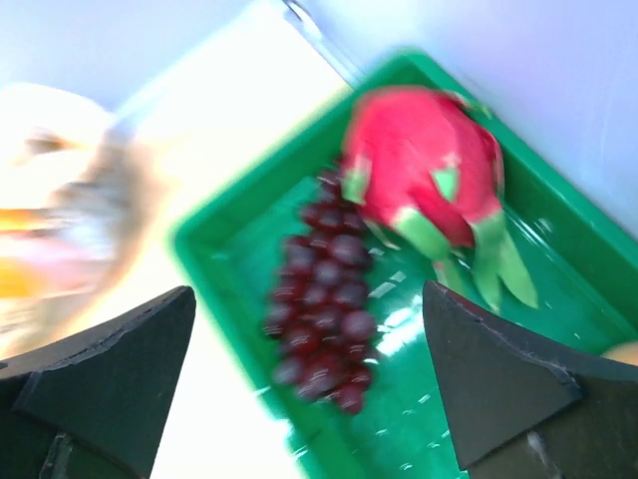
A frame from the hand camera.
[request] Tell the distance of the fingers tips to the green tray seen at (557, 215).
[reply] 19.6 cm
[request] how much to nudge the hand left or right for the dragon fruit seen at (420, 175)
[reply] right by 6.4 cm
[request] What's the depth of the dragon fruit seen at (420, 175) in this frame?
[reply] 23.3 cm
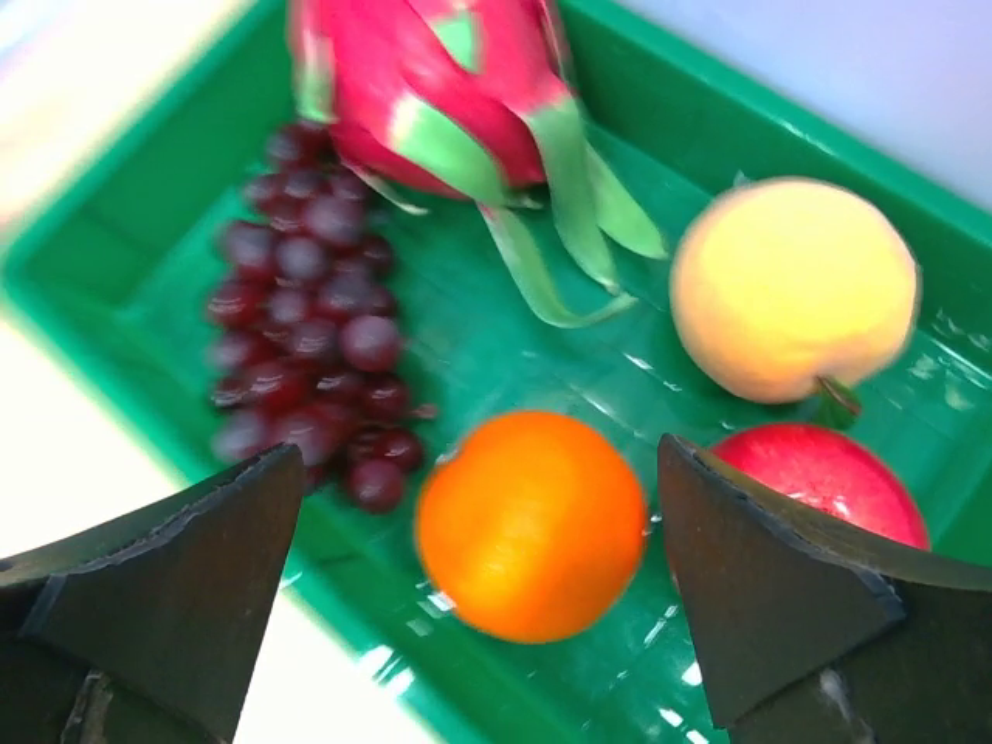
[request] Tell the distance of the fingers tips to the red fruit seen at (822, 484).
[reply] 10.3 cm
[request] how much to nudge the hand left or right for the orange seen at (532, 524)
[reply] right by 1.6 cm
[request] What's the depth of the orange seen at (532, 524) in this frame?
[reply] 19.4 cm
